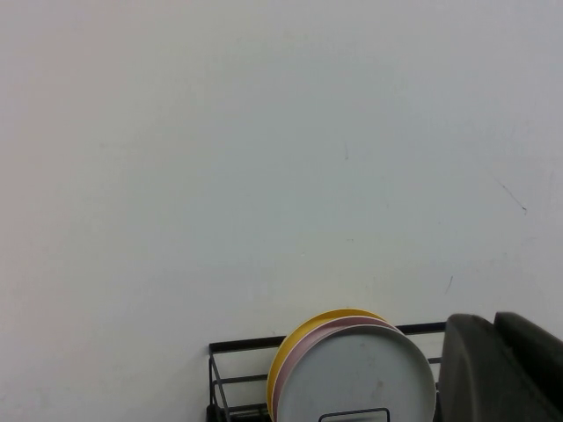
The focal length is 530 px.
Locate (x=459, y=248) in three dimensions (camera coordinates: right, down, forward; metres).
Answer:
(0.262, 0.044, 0.772)

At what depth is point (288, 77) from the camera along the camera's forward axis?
0.66 meters

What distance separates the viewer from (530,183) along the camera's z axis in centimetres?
76.7

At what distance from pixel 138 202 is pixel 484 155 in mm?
470

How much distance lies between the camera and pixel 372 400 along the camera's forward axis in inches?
27.02

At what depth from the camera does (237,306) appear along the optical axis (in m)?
0.72

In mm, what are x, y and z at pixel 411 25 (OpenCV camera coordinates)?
(166, -242, 672)

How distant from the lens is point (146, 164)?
2.133ft

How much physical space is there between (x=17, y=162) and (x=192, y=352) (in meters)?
0.33

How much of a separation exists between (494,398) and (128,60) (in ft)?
2.01

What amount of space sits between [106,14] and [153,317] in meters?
0.38

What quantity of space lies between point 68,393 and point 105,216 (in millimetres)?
247

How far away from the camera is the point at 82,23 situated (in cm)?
59.6

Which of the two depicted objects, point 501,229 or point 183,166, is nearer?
point 183,166

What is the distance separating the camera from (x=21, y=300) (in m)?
0.66

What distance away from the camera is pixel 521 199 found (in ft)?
2.53

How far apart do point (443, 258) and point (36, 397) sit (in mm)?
586

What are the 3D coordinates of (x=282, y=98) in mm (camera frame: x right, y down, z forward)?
(5, -149, 664)

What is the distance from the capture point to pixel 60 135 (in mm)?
621
